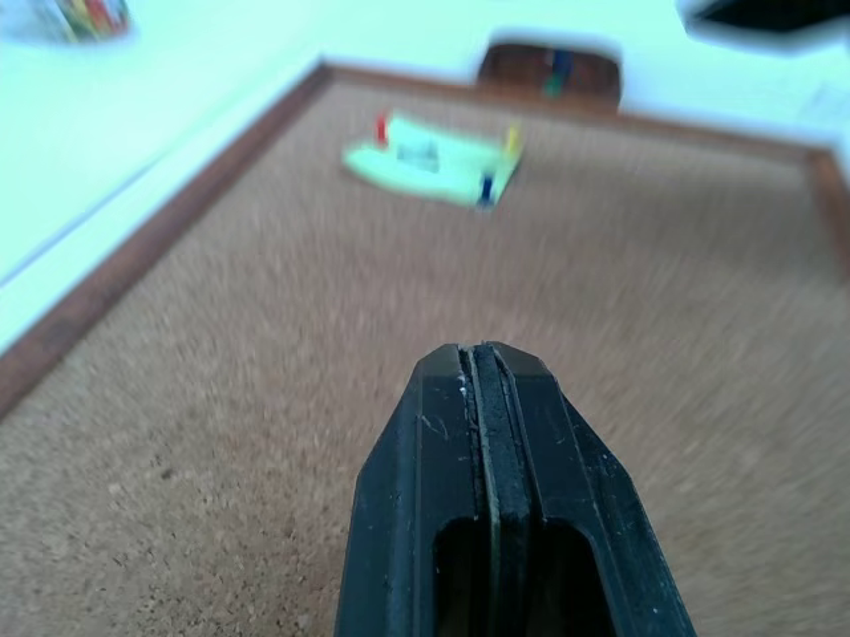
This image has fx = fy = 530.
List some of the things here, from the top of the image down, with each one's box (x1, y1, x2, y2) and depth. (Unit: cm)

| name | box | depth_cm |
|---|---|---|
| blue push pin | [552, 50, 571, 76] | 34.6 |
| brown cork board | [0, 66, 850, 636] | 15.1 |
| green paper note | [343, 115, 521, 206] | 25.2 |
| yellow push pin | [505, 126, 521, 154] | 26.5 |
| blue push pin | [479, 173, 494, 206] | 24.0 |

